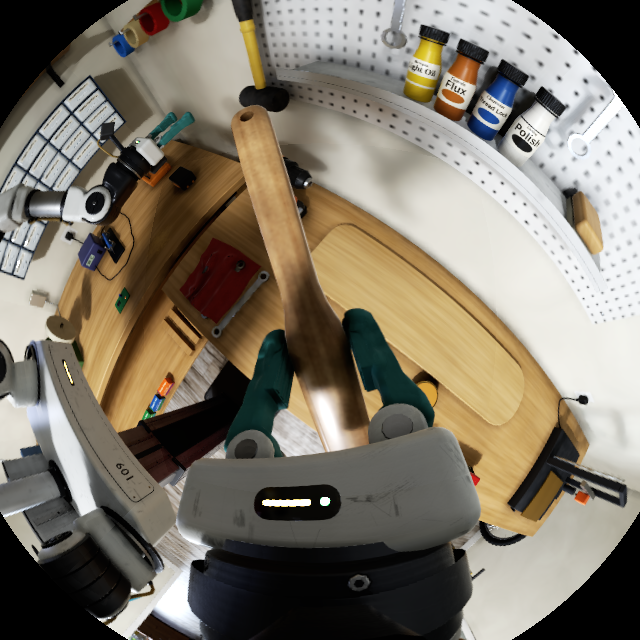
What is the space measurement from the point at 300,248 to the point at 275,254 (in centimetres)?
1.2

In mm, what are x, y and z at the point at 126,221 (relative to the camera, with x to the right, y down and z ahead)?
(-820, -417, 636)

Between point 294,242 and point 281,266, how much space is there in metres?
0.013

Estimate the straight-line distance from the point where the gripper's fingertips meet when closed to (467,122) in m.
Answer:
0.305

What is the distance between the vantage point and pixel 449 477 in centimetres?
3.0

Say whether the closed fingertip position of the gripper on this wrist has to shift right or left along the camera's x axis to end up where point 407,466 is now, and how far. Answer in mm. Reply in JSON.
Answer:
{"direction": "right", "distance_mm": 18}

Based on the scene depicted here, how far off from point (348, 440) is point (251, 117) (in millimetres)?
197

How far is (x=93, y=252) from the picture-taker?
558 mm

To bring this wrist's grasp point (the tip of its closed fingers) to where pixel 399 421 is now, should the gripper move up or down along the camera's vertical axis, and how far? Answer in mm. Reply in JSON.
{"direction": "down", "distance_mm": 21}

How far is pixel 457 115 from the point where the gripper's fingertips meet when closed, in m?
0.294

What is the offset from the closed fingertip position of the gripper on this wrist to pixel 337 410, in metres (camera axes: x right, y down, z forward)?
(0.009, 0.037, -0.014)

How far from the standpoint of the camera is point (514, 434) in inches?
18.16

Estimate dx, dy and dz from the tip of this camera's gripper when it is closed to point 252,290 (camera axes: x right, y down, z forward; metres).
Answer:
(-0.172, -0.085, 0.431)

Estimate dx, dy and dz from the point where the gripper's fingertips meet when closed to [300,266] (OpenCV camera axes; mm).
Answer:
(-8, -34, -23)

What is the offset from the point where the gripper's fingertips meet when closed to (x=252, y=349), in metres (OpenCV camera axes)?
(-0.167, 0.064, 0.414)

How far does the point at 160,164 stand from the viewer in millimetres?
251

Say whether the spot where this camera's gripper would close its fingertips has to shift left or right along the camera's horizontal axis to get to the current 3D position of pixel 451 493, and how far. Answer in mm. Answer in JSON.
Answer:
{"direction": "right", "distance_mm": 25}

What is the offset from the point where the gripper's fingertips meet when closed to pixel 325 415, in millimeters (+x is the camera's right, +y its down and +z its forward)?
(3, 41, -12)

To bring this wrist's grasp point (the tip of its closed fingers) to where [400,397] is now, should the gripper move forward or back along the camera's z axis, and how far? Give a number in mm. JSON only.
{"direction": "back", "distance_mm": 54}

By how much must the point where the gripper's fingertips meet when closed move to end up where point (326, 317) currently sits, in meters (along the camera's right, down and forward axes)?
(0.003, -0.010, -0.020)
